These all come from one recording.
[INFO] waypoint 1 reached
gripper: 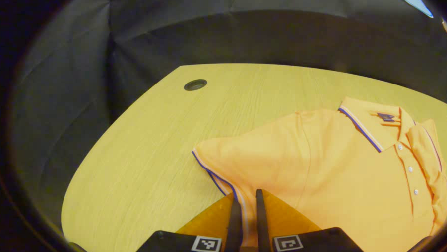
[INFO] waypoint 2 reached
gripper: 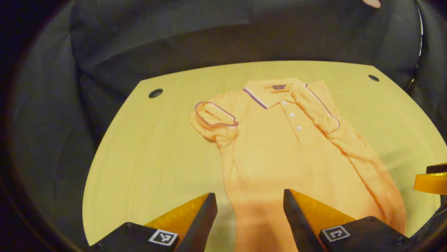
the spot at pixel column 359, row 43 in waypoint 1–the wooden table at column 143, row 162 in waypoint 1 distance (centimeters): 59.1
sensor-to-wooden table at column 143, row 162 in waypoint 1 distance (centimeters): 21.6
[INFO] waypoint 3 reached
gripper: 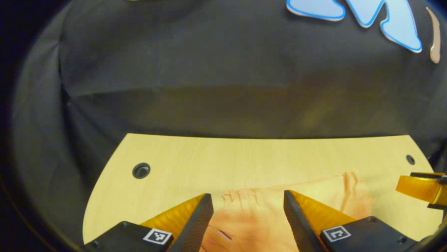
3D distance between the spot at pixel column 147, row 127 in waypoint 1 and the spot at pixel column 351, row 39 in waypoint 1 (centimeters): 56.0
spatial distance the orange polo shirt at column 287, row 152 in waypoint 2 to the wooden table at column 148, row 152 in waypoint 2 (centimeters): 31.5
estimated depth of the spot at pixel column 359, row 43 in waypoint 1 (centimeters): 25.9
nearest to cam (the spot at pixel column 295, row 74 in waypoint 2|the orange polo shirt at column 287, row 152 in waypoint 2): orange polo shirt at column 287, row 152 in waypoint 2
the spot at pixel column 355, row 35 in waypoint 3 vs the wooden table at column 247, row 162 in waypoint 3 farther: wooden table at column 247, row 162 in waypoint 3
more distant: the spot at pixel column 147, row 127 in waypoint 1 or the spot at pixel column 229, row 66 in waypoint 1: spot at pixel column 229, row 66 in waypoint 1
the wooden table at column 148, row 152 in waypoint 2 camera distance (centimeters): 35.4
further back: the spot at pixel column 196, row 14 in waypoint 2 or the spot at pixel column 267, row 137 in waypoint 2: spot at pixel column 196, row 14 in waypoint 2
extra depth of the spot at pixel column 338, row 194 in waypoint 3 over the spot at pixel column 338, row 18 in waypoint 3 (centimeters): 8.5
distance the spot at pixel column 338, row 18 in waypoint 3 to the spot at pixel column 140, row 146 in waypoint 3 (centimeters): 71.5
